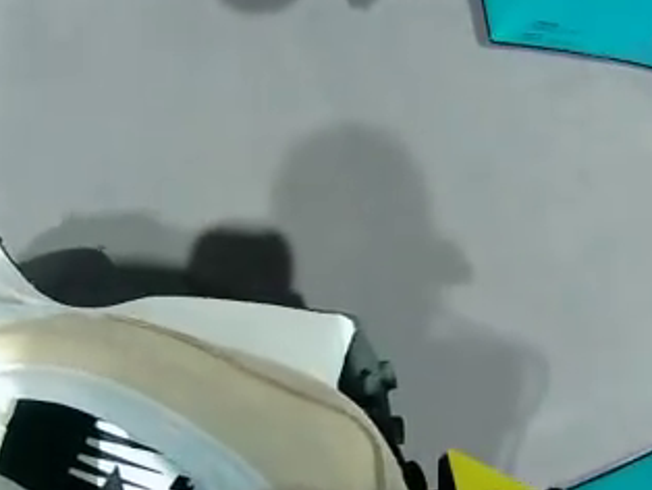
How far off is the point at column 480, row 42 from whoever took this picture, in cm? 31.9 centimetres
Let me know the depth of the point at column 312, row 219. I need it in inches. 12.2 inches
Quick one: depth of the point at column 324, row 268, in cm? 30.9 centimetres
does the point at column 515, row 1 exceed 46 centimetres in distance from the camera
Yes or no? no
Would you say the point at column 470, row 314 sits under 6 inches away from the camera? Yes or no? no
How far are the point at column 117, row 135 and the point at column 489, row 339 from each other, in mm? 323 millimetres
